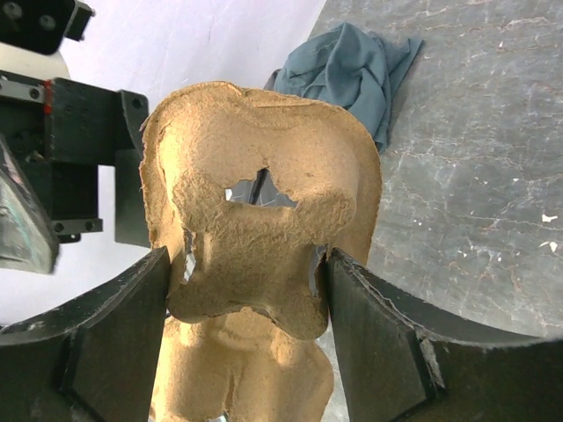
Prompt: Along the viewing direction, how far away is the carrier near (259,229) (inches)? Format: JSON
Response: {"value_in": 4.8}

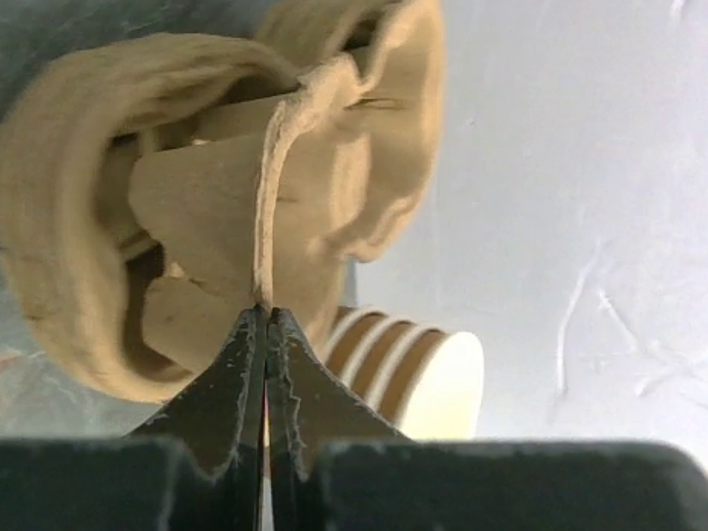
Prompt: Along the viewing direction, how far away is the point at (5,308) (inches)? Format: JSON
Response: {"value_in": 8.7}

